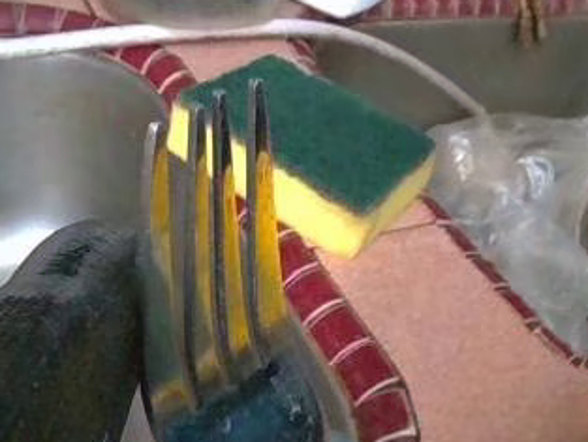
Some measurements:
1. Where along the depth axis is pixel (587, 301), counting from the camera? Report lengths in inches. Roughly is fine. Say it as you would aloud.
nineteen inches
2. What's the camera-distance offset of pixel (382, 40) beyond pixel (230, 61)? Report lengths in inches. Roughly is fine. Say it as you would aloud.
four inches
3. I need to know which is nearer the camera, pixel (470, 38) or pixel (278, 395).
pixel (278, 395)
